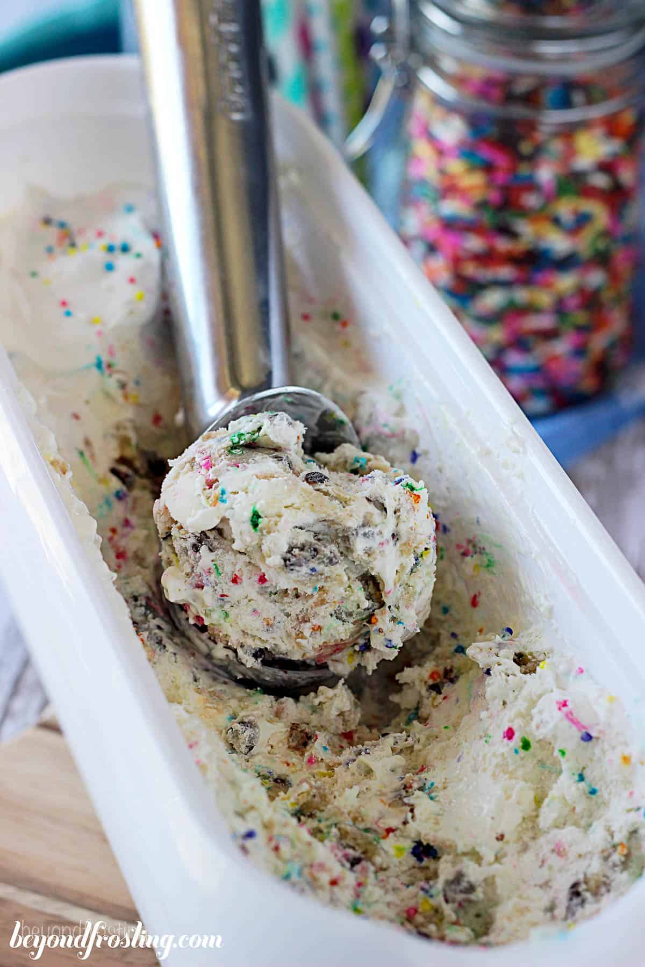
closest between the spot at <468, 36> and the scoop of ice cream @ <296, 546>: the scoop of ice cream @ <296, 546>
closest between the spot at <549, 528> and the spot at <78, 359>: the spot at <549, 528>
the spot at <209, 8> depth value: 36.4 cm
